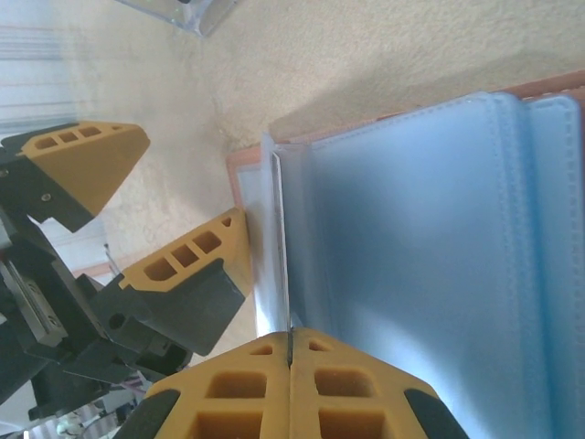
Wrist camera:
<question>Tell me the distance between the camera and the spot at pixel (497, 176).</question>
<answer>Around 7.7 centimetres</answer>
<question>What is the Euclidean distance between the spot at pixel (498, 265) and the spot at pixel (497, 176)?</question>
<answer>Around 2.0 centimetres</answer>
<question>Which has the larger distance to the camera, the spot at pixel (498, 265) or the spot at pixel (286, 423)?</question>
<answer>The spot at pixel (498, 265)</answer>
